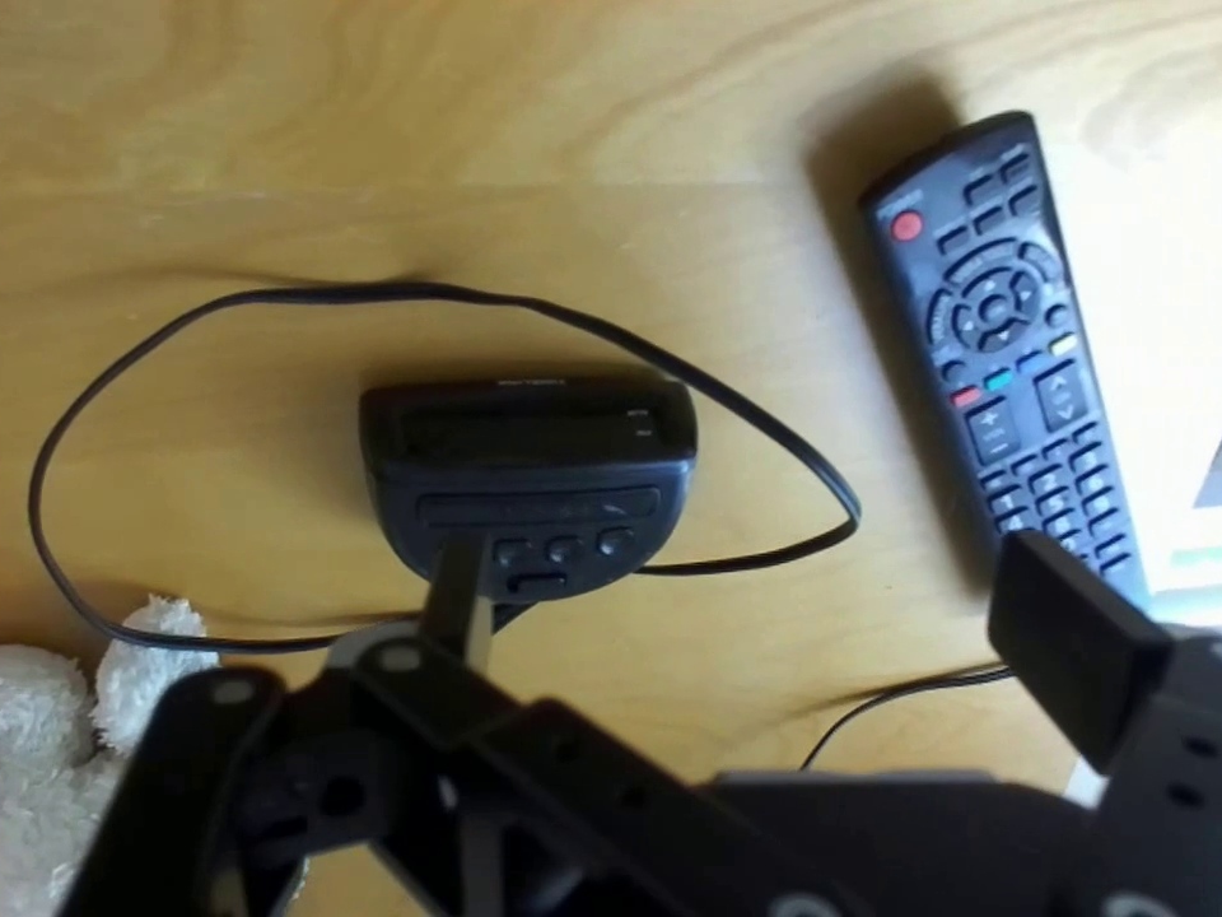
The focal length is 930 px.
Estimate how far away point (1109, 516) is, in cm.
32.0
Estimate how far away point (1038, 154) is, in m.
0.255
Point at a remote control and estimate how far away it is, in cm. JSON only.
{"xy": [961, 208], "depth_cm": 25.8}
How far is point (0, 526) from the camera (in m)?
0.286
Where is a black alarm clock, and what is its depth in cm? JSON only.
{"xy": [536, 460], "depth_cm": 26.5}
